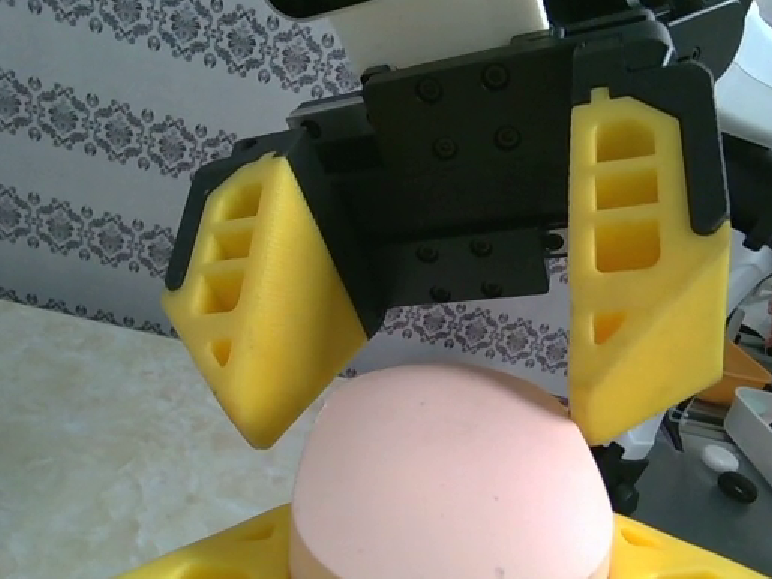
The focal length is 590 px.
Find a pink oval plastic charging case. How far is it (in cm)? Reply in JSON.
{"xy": [450, 540], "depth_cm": 6.2}
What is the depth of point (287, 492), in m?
0.537
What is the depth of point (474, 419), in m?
0.083
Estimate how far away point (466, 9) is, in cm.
13.6
